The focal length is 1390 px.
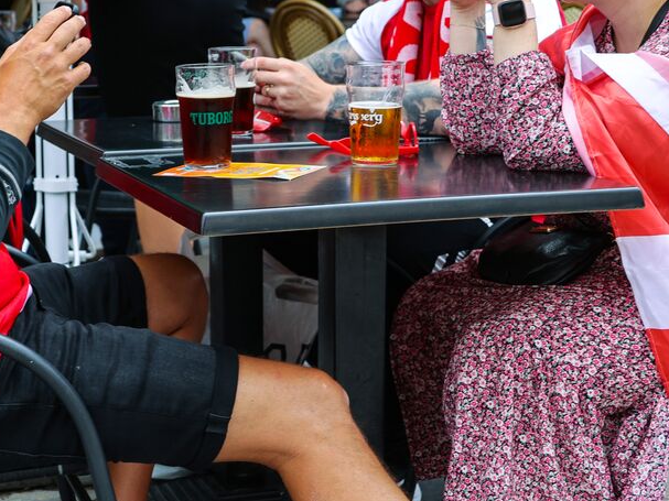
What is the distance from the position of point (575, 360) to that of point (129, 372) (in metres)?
0.70

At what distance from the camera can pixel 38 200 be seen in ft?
13.1

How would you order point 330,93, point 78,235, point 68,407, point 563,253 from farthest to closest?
point 78,235, point 330,93, point 563,253, point 68,407

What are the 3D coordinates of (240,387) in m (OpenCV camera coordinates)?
(-0.14, 0.21, 2.11)

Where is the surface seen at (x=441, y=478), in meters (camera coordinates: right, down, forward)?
(0.21, 0.45, 2.76)

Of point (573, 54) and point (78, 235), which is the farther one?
point (78, 235)

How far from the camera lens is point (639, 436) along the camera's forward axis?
222 centimetres

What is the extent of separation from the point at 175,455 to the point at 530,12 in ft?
3.02

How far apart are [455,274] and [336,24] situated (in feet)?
9.96

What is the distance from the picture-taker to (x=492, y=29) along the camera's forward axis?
235 cm

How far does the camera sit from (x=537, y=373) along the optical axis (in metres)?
2.19

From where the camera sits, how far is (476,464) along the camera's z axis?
7.27 ft

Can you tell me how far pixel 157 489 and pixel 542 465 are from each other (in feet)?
4.24

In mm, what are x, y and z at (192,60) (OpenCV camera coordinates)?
(-360, -483, 3499)

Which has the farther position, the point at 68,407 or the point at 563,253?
the point at 563,253

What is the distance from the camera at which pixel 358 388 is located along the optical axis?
2.28 m

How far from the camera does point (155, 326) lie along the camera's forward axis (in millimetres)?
2634

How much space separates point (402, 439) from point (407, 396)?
403 millimetres

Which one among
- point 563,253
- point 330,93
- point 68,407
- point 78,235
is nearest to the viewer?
point 68,407

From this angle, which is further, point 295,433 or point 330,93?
point 330,93

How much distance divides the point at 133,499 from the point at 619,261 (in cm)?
97

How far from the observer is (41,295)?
247 centimetres

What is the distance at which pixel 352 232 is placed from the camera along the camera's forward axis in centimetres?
221
